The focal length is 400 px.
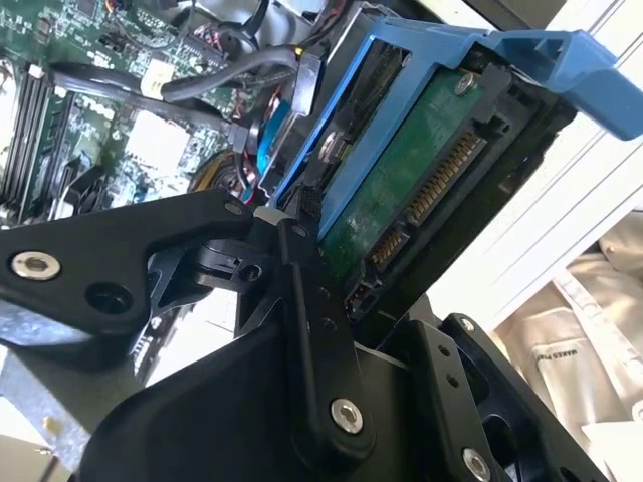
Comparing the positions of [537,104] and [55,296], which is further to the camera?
[537,104]

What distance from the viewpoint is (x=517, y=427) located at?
0.091 metres

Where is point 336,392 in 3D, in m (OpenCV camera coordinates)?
(0.003, 0.026, 0.067)

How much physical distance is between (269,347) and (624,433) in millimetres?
612

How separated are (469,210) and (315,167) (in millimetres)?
81

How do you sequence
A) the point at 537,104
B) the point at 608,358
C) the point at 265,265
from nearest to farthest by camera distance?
the point at 537,104
the point at 265,265
the point at 608,358

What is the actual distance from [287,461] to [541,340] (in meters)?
0.643

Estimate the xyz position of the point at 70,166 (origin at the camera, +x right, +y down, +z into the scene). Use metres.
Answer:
(-0.226, -0.067, 0.358)

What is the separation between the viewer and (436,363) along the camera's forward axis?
0.088 metres

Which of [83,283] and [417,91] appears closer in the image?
[83,283]

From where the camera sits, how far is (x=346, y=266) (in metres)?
0.111

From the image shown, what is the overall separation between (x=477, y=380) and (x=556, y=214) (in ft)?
1.250

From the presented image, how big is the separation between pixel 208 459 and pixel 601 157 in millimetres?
452

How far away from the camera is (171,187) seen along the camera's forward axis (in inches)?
14.80

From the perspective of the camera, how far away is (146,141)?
0.348 metres

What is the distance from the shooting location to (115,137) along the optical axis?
1.146ft

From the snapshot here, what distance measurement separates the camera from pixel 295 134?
220mm

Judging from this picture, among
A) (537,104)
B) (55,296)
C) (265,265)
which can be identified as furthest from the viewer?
(265,265)

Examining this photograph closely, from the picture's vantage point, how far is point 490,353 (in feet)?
0.349

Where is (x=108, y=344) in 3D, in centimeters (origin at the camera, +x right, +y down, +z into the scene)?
(-3.3, 1.6, 6.2)

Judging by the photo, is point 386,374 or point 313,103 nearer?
point 386,374

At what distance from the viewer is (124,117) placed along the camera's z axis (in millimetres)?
342

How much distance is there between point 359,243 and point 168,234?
5.0 centimetres
